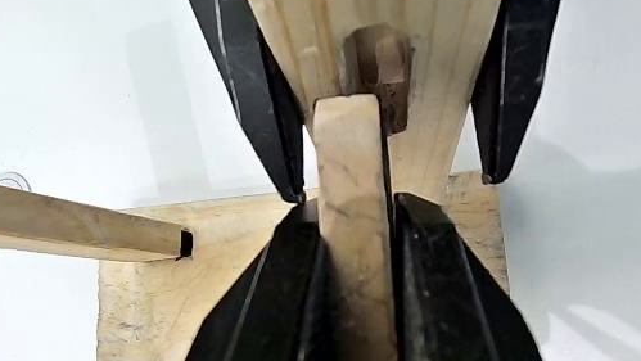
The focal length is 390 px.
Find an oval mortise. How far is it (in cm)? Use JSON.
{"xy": [378, 49], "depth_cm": 7.4}
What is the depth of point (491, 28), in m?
0.072
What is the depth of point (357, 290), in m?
0.070
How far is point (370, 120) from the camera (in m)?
0.076
